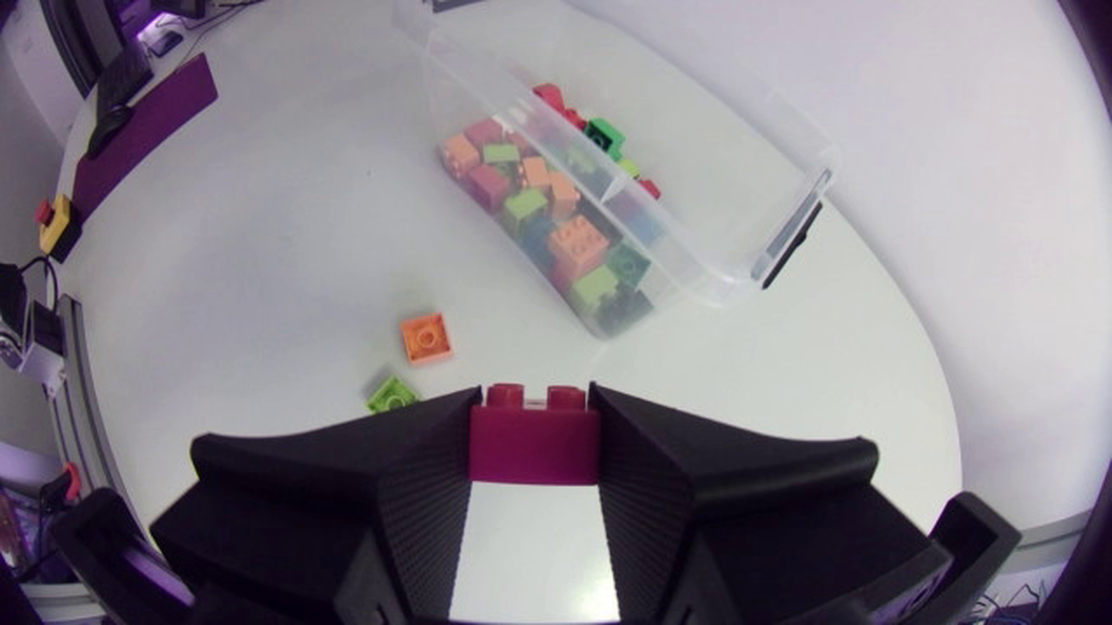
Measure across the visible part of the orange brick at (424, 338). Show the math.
True size ≈ 3.3 cm
Endpoints: (420, 317), (430, 361)
Size in pixels = √((430 - 420)² + (361 - 317)²) = 45 px
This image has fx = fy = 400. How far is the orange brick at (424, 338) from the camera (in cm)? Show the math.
Distance from the camera = focal length · true size / size in pixels = 400 · 3.3 / 45 = 29.3 cm
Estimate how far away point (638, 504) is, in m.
0.059
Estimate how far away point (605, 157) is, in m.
0.155
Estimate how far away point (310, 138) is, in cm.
36.2
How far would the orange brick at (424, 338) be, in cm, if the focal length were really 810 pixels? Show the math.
Distance from the camera = focal length · true size / size in pixels = 810 · 3.3 / 45 = 59.4 cm
